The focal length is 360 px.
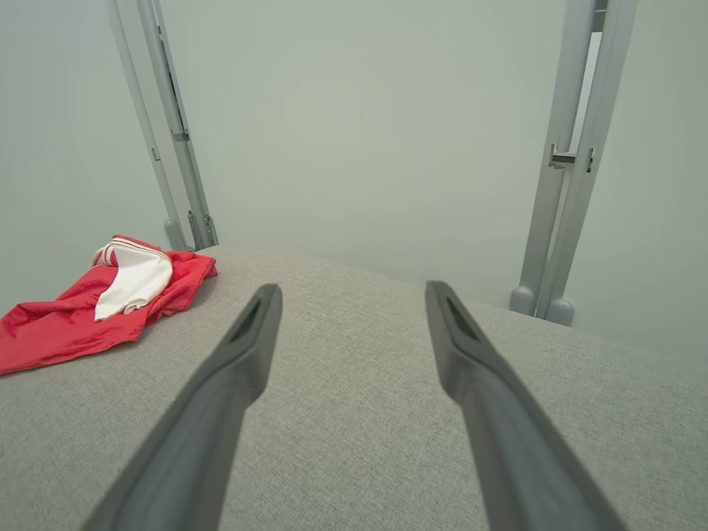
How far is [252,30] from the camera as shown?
0.809 m

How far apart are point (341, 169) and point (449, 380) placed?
77.8 centimetres

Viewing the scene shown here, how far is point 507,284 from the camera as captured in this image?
710 millimetres

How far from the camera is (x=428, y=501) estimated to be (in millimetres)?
233

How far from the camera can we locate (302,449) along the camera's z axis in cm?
27.0

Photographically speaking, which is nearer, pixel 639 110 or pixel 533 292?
pixel 639 110

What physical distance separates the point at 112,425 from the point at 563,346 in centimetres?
42.5

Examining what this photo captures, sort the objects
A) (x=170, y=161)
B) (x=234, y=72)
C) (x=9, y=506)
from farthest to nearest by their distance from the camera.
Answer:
(x=170, y=161)
(x=234, y=72)
(x=9, y=506)

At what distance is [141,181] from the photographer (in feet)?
3.375

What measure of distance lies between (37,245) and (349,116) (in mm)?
834

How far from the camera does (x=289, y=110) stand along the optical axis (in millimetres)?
842

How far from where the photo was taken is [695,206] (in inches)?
19.56

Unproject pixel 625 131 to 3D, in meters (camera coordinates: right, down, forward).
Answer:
(0.378, -0.186, 0.511)

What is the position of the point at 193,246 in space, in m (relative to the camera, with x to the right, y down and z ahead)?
(-0.557, -0.065, 1.251)

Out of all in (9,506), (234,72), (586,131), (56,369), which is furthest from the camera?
(234,72)

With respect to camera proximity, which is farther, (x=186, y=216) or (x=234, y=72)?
(x=186, y=216)

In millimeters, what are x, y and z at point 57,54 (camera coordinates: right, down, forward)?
(-696, -498, 807)

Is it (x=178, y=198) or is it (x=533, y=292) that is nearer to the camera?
(x=533, y=292)

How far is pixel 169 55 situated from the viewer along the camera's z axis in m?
1.004

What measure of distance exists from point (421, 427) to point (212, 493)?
24.6 cm

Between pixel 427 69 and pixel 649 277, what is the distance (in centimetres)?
48.8

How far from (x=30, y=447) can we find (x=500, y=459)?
0.399 metres

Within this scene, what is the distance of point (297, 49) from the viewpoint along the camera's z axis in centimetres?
76.5
